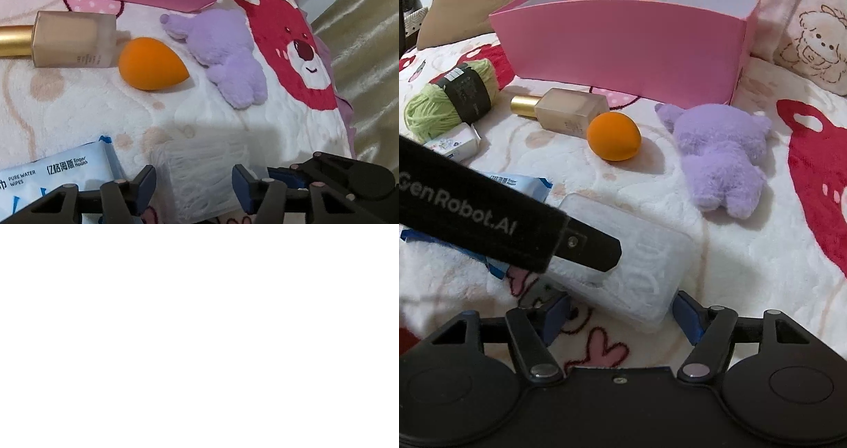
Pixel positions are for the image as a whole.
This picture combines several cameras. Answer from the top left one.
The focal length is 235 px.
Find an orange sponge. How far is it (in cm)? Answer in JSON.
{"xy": [152, 65], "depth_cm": 15.7}
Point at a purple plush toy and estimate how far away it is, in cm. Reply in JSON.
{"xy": [227, 56], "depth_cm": 19.6}
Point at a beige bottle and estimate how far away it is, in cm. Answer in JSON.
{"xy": [65, 39], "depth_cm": 13.7}
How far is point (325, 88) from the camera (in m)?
0.31
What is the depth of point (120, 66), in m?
0.16
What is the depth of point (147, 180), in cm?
12.2
